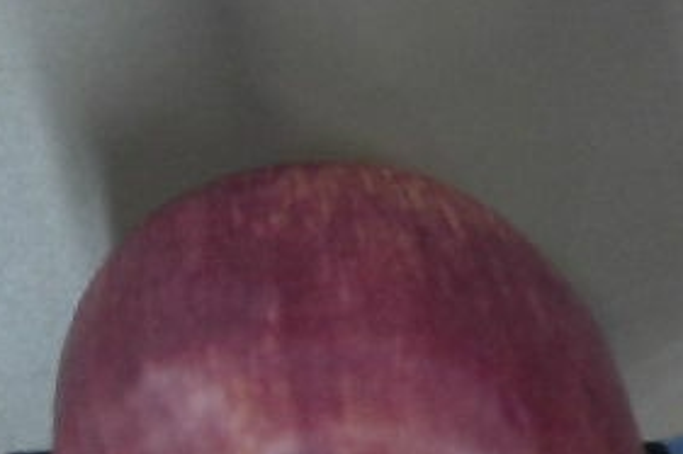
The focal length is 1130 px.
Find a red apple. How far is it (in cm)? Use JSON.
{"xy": [346, 450], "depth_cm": 10.7}
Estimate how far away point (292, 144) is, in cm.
16.4
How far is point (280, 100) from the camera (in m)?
0.162
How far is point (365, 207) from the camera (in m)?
0.136
